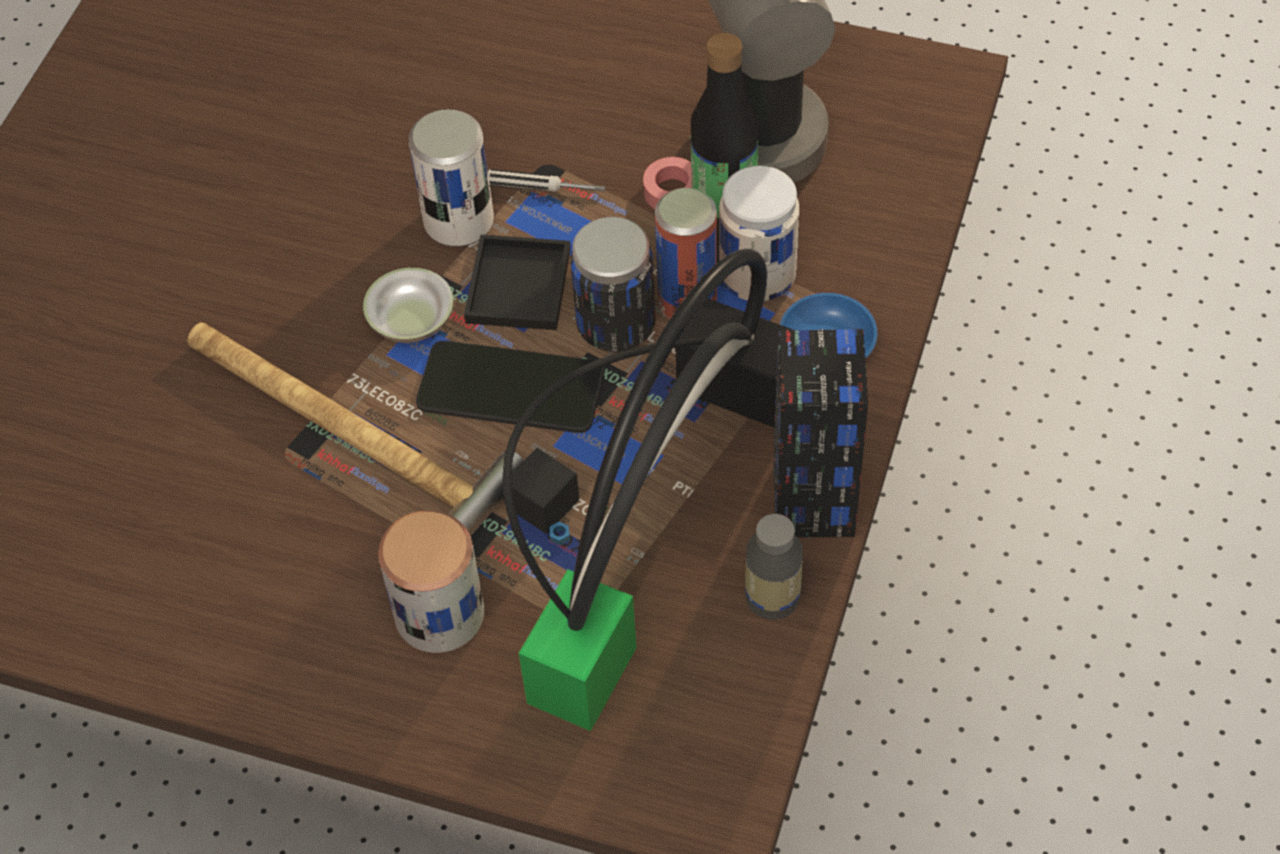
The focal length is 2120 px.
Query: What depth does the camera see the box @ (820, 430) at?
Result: ~5.4 ft
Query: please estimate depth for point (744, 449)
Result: ~6.0 ft
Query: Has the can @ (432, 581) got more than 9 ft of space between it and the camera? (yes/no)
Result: No
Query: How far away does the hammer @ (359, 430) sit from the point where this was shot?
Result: ~6.0 ft
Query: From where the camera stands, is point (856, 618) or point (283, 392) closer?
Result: Point (283, 392)
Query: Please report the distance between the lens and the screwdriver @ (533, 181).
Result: ~6.6 ft
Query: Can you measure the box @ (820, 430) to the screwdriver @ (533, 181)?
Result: ~1.6 ft
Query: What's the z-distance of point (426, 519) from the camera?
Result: ~5.5 ft
